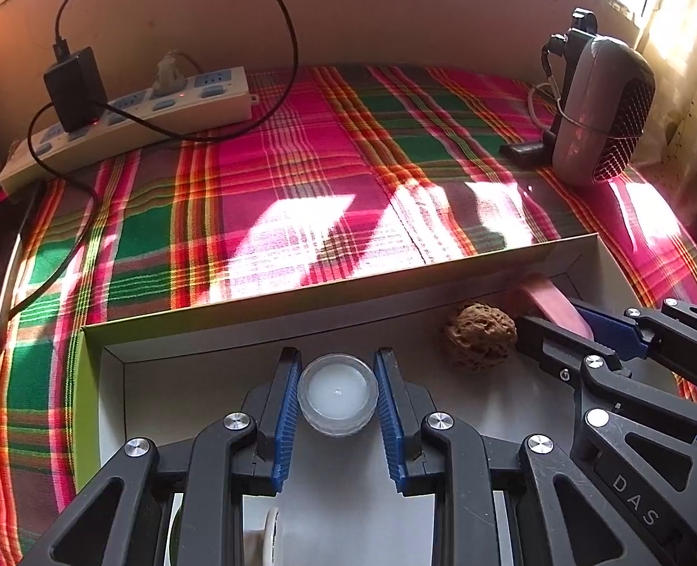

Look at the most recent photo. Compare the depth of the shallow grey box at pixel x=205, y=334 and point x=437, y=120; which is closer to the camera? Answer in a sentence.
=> That's the shallow grey box at pixel x=205, y=334.
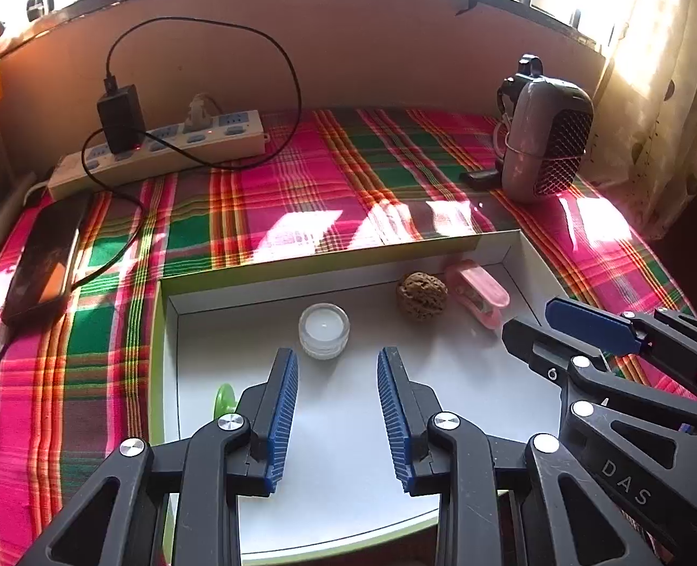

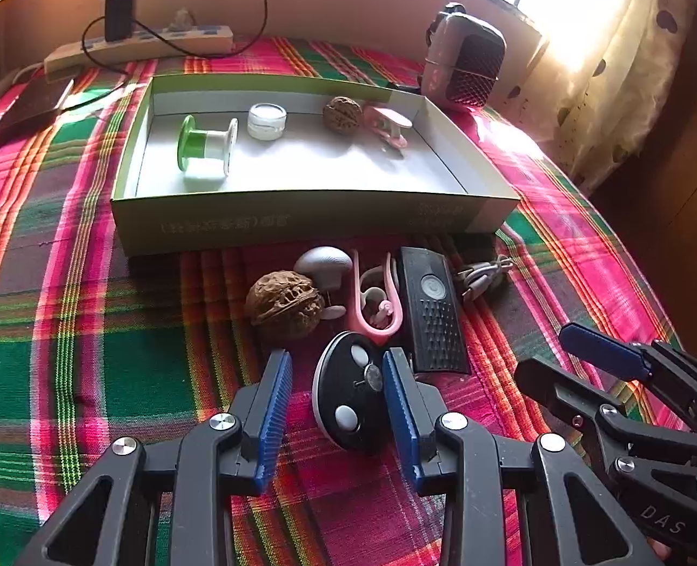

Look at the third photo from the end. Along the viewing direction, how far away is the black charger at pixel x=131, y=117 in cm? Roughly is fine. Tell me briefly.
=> Estimated at 19 centimeters.
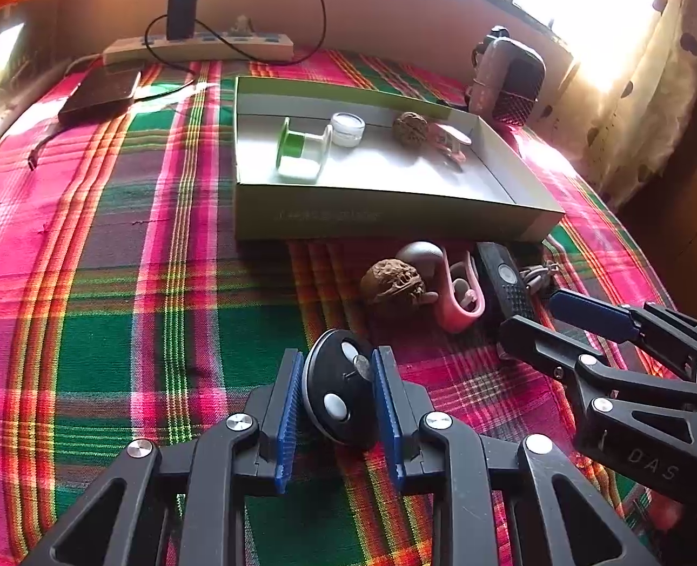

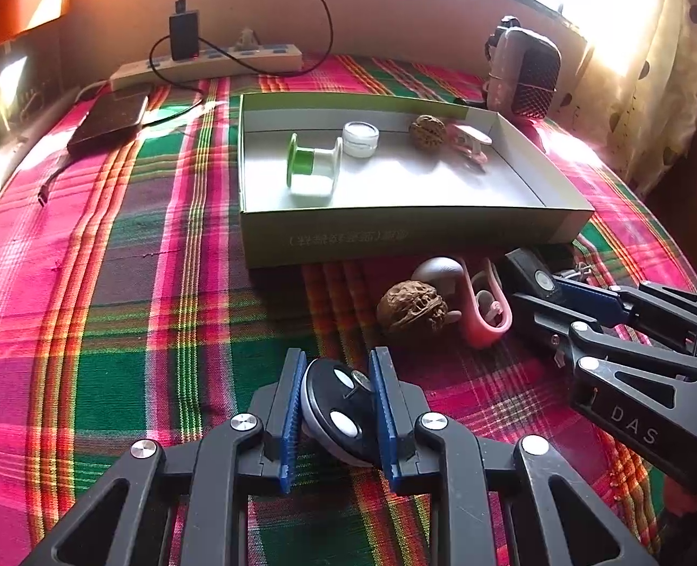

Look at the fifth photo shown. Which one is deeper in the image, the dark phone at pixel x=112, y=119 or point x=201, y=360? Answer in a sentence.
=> My answer is the dark phone at pixel x=112, y=119.
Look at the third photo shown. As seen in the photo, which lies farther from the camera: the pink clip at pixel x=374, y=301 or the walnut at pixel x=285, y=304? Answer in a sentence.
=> It's the pink clip.
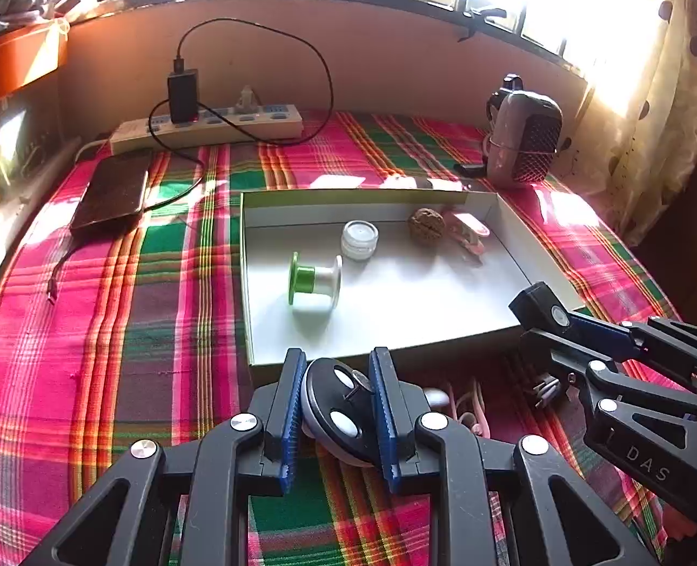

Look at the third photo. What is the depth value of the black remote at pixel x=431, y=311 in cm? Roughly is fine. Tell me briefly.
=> About 14 centimeters.
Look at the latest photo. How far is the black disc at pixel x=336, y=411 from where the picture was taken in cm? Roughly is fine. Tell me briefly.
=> 10 centimeters, roughly.
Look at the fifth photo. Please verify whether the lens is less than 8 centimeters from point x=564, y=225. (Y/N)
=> N
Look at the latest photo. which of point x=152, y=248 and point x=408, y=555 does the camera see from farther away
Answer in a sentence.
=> My answer is point x=152, y=248.
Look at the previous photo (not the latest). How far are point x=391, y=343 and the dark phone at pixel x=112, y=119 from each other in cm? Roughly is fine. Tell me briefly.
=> Around 31 centimeters, point to point.
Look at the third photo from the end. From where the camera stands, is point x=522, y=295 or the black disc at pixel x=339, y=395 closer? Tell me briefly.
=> The black disc at pixel x=339, y=395, it seems.
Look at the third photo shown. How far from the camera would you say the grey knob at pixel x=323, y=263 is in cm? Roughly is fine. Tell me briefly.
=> Depth: 14 centimeters.
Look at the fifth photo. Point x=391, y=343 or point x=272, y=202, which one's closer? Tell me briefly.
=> Looks like point x=391, y=343.
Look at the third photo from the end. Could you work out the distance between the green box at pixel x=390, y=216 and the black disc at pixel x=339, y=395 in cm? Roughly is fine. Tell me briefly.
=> Somewhere around 10 centimeters.
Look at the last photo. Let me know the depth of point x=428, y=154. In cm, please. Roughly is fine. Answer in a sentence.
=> The camera is 43 centimeters from point x=428, y=154.
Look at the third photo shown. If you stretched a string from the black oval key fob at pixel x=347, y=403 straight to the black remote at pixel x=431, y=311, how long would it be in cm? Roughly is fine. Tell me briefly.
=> Approximately 5 centimeters.
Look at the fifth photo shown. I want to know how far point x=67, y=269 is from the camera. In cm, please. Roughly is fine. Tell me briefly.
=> 14 centimeters or so.
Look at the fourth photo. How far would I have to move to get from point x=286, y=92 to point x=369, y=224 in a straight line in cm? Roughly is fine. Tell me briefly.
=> Approximately 15 centimeters.
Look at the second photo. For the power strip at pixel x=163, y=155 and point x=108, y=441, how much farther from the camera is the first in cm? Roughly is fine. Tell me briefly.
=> 14 centimeters behind.
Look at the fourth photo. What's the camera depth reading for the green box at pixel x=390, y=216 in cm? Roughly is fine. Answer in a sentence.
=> Its depth is about 17 centimeters.
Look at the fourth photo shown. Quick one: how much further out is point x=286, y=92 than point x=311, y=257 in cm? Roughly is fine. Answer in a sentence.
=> That's about 6 centimeters.
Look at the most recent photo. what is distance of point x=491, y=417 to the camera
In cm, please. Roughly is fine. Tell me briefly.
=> Maybe 18 centimeters.
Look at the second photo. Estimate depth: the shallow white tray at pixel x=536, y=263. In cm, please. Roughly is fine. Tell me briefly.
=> 20 centimeters.
